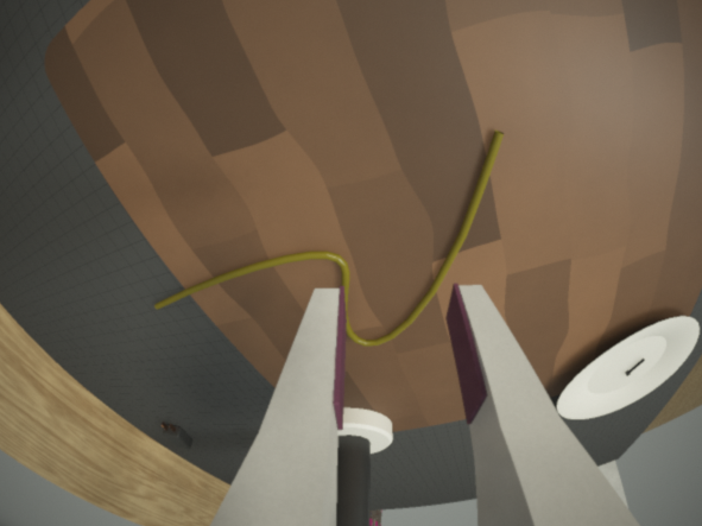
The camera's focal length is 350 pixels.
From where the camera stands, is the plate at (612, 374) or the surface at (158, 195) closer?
I'd say the surface at (158, 195).
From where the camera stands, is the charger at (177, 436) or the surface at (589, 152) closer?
I'd say the surface at (589, 152).
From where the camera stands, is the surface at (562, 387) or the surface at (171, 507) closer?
I'd say the surface at (562, 387).
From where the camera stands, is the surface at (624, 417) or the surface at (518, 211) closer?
I'd say the surface at (518, 211).
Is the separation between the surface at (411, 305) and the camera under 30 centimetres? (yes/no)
yes
